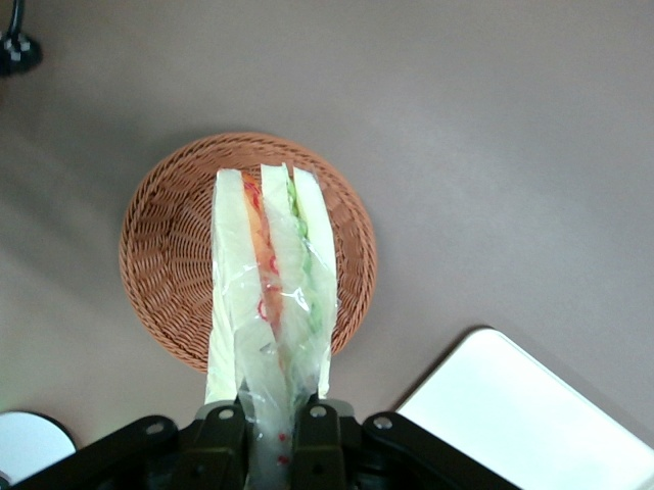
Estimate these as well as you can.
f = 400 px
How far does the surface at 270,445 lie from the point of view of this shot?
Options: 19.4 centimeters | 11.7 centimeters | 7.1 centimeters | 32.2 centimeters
11.7 centimeters
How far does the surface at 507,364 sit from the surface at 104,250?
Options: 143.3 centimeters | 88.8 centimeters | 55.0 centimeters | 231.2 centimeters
55.0 centimeters
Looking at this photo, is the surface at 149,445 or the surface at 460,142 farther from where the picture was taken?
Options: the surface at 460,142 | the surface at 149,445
the surface at 460,142
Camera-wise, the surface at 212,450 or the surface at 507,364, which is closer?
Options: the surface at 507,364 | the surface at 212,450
the surface at 212,450
